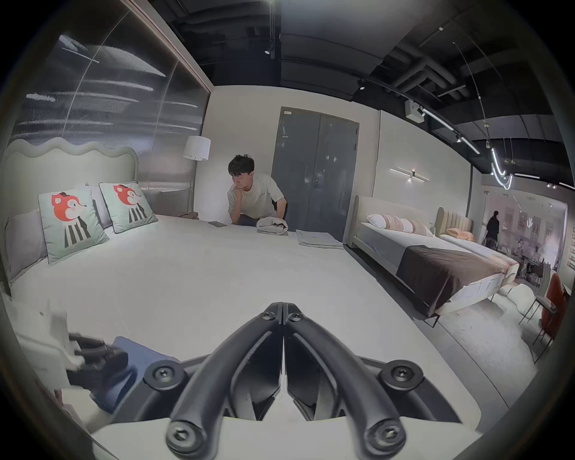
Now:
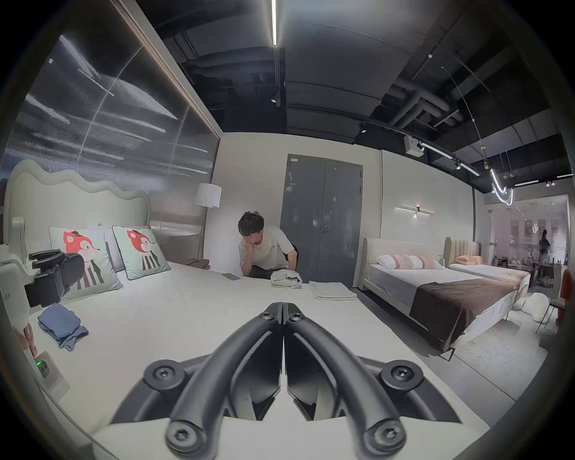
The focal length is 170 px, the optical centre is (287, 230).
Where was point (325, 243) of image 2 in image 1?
[316, 198]
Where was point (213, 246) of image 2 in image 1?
[202, 200]
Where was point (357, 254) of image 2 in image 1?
[347, 211]
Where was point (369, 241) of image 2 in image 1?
[360, 199]
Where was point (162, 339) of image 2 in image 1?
[140, 280]
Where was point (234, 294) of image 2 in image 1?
[218, 239]
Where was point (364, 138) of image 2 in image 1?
[362, 96]
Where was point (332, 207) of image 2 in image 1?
[324, 162]
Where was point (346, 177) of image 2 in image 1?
[341, 133]
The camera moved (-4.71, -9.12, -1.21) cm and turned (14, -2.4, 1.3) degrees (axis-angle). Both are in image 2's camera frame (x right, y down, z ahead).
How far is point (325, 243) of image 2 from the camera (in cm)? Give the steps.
In image 1: (316, 198)
Lens distortion: small
Corrected for the turn = (316, 198) rotated by (-14, 2.4, -1.3) degrees = (323, 239)
Disparity in y = 239 − 243 = -4 px, too small to triangulate
Depth ≈ 291.2 cm
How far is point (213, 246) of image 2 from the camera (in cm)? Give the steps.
In image 1: (202, 200)
Lens distortion: too large to triangulate
Depth ≈ 281.4 cm
